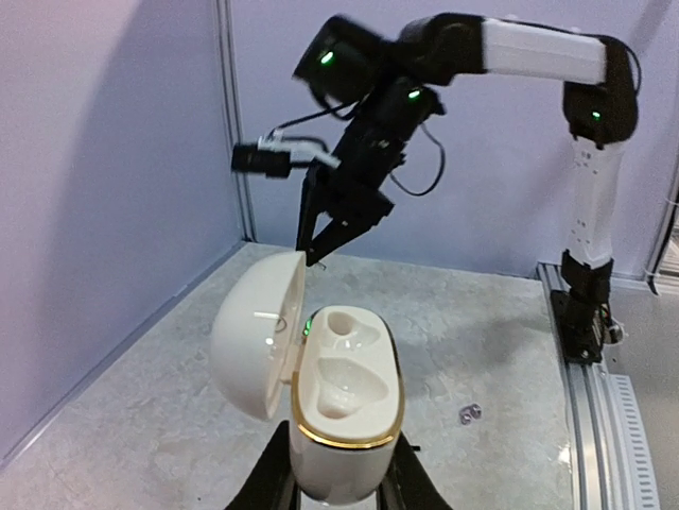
Depth of point [350, 258] minus depth of point [404, 292] in centimeters?
=> 12.8
Can you tell if point [579, 155] is more than 100 centimeters away from the camera? Yes or no?
=> No
Of point [232, 236] and point [607, 139], which is a longer way from the camera?
=> point [232, 236]
Say which is more distant from the camera: point [384, 278] or point [228, 463].
=> point [384, 278]
How far apart, point to point, are point [607, 139] and point [228, 463] in centimeters?
=> 60.6
